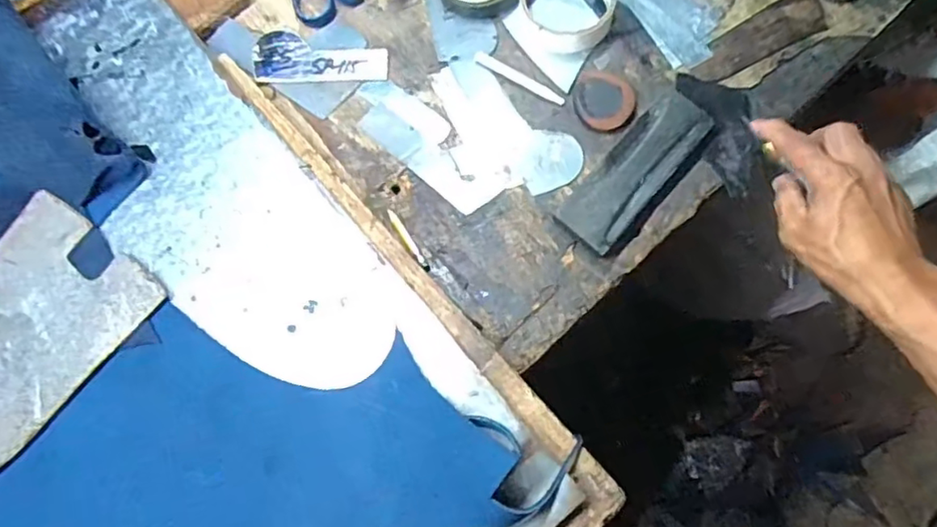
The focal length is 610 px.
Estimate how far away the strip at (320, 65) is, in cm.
56.4
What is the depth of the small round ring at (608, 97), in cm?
52.3
